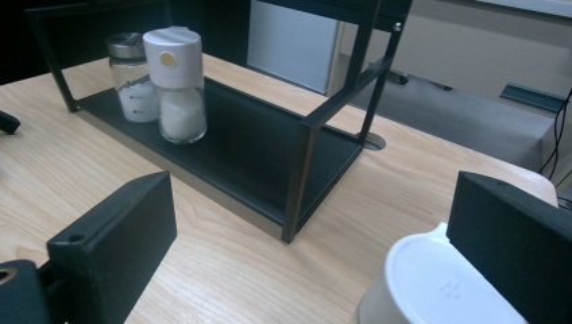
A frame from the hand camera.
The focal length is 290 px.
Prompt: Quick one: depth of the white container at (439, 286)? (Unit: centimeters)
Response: Along the camera's viewing axis, the white container at (439, 286) is 10.2 centimeters out.

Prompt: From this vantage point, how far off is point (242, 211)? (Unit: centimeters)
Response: Point (242, 211) sits 25.5 centimeters from the camera.

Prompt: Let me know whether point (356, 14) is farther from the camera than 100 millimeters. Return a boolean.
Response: True

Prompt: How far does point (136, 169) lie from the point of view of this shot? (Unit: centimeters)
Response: In this image, the depth of point (136, 169) is roughly 30.5 centimeters.

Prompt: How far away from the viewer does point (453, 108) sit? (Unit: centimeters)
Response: Looking through the camera, point (453, 108) is about 197.6 centimeters away.

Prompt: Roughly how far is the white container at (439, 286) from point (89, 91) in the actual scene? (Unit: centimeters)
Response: The white container at (439, 286) and point (89, 91) are 50.9 centimeters apart.

